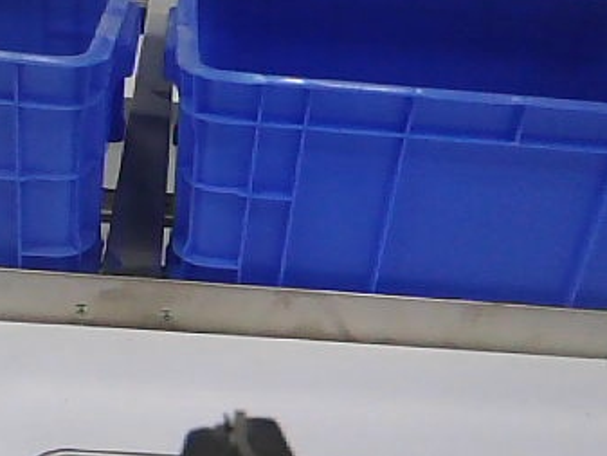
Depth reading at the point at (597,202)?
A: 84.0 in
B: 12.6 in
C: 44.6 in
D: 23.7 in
D: 23.7 in
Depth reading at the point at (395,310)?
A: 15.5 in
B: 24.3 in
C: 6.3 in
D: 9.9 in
B: 24.3 in
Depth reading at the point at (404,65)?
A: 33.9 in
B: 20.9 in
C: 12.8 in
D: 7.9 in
A: 33.9 in
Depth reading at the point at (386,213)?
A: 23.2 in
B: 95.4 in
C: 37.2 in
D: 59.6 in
A: 23.2 in
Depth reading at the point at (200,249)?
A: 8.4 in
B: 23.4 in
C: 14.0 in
B: 23.4 in
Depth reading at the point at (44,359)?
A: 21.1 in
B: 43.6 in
A: 21.1 in
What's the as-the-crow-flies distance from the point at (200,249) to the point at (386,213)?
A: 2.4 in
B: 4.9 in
B: 4.9 in
